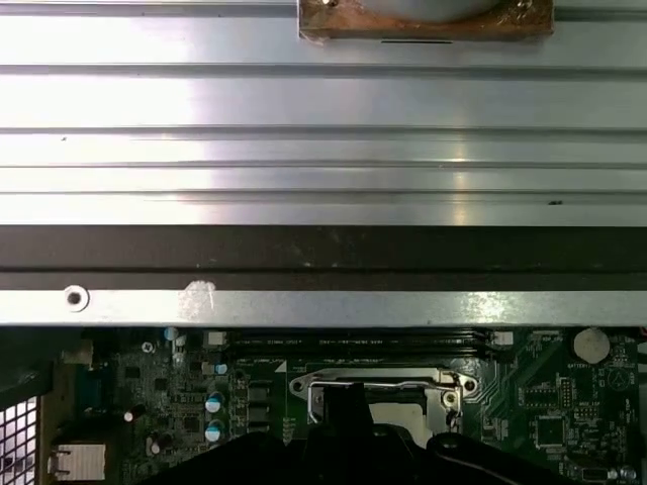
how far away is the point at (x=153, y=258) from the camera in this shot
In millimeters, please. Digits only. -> 72
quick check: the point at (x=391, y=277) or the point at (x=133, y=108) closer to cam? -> point at (x=391, y=277)
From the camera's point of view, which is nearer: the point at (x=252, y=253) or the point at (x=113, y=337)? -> point at (x=252, y=253)
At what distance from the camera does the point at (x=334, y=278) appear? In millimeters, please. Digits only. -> 73
